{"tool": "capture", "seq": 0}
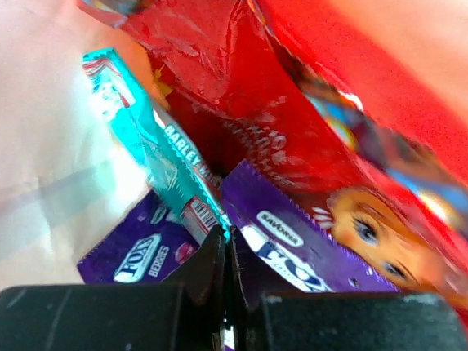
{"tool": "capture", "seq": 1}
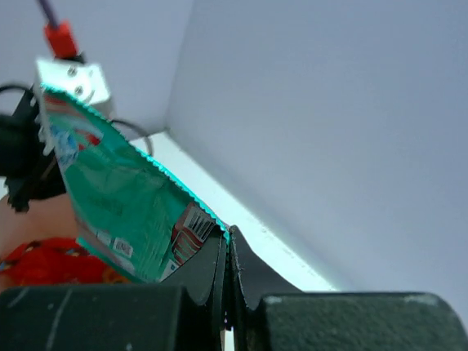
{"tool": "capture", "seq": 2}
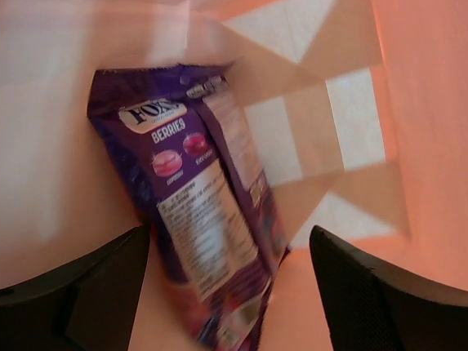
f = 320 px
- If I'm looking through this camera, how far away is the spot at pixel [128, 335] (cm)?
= 11.6
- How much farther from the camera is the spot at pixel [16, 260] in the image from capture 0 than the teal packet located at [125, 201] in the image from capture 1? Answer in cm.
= 7.7
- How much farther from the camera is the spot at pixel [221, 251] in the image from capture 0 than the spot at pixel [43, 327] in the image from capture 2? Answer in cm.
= 4.4
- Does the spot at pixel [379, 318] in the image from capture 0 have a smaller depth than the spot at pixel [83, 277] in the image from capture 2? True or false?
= true
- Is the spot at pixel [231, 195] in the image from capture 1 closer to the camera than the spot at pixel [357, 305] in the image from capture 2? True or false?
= false
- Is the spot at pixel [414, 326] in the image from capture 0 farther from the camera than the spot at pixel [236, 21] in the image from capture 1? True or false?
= false
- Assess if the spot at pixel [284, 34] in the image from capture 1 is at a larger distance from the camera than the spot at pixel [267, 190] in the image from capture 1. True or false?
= false
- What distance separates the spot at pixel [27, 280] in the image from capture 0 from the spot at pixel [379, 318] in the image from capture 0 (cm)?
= 26.8
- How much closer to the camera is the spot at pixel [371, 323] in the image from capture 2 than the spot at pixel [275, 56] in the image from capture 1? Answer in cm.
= 61.1
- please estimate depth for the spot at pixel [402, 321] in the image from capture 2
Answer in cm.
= 6.7
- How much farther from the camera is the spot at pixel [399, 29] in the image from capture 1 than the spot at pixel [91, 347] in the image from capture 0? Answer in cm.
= 50.3
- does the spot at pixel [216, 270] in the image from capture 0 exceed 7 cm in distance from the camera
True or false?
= true
